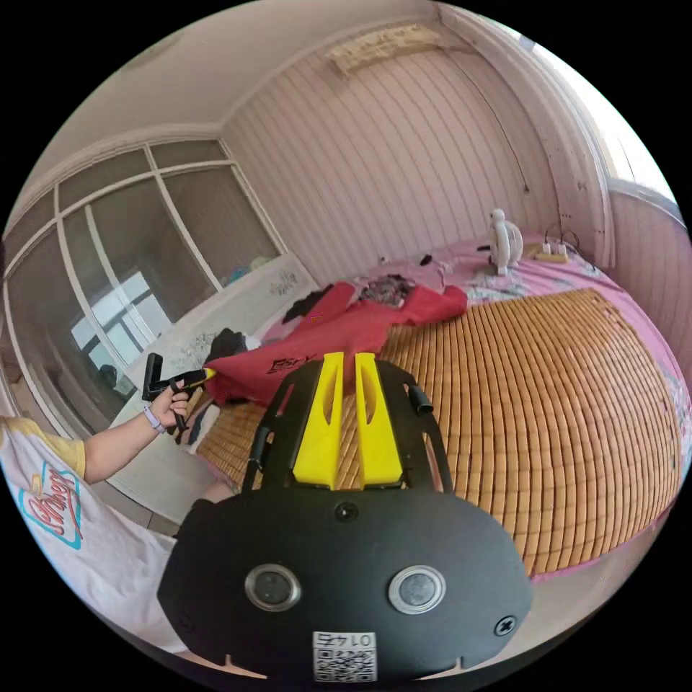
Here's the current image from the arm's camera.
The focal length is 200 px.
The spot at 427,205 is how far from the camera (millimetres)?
~1460 millimetres.
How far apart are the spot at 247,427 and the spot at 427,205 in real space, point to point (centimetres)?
~212.9 centimetres.
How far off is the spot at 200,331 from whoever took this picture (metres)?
~1.310 metres.
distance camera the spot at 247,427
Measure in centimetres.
~79.9 centimetres.
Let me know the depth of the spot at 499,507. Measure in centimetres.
~24.0 centimetres.
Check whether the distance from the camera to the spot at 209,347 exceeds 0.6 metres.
Yes.
